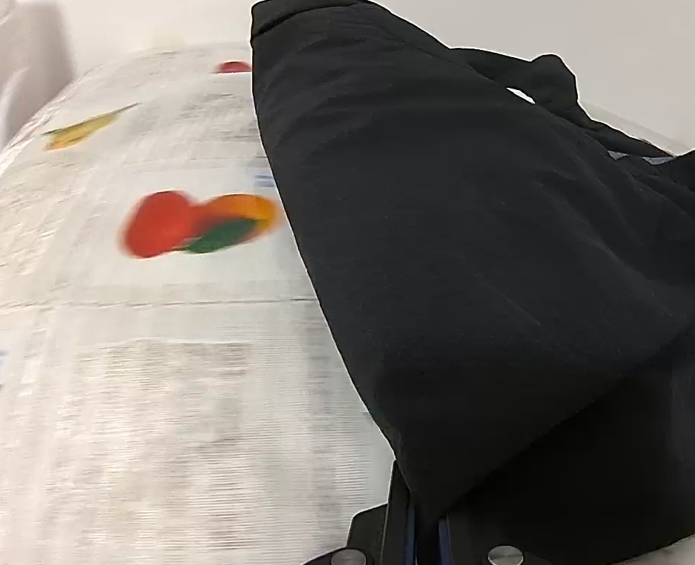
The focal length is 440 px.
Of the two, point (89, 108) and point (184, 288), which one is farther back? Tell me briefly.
Depth comparison of point (89, 108) and point (184, 288): the farther is point (89, 108).
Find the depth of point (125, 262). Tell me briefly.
Relative to the camera, point (125, 262) sits at a depth of 183 millimeters.
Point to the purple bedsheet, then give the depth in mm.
There isn't a purple bedsheet in this view.
